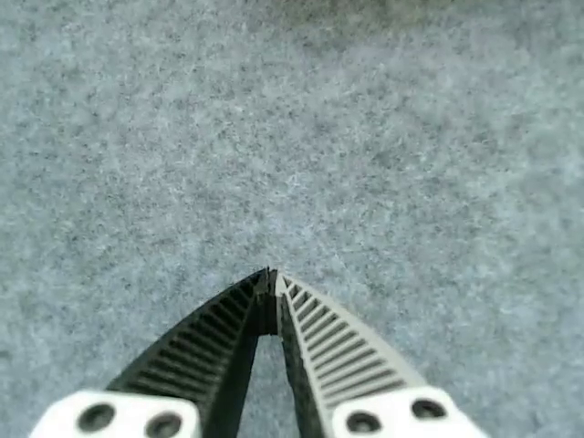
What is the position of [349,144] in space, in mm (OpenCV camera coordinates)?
(18, -24, 132)

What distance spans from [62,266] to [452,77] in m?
0.145

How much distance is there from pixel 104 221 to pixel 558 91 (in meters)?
0.152

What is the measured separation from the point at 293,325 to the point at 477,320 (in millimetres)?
59

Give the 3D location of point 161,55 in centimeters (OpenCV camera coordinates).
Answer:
(-4.6, -5.7, 14.4)

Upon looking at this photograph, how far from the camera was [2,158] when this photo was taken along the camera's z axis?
0.151 meters

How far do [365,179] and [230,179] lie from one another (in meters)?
0.044

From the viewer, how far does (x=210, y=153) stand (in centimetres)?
13.9

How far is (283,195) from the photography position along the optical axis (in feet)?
0.440

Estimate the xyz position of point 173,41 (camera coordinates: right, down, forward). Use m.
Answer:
(-0.041, -0.061, 0.144)

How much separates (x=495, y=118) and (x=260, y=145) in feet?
0.240

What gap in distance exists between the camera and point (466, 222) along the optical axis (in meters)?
0.125

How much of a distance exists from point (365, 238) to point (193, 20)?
0.095 m

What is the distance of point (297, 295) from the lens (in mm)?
111

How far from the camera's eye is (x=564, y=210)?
0.121 m

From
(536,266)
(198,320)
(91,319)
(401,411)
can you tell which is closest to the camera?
(401,411)

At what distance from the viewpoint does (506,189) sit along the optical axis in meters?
0.124

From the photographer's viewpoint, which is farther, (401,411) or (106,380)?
(106,380)

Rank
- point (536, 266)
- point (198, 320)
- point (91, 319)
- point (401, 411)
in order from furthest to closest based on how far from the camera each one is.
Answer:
point (91, 319) > point (536, 266) > point (198, 320) > point (401, 411)

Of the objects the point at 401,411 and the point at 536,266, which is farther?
the point at 536,266

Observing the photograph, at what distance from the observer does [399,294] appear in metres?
0.127

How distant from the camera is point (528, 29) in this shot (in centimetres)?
12.6

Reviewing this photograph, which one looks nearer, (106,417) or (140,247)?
(106,417)
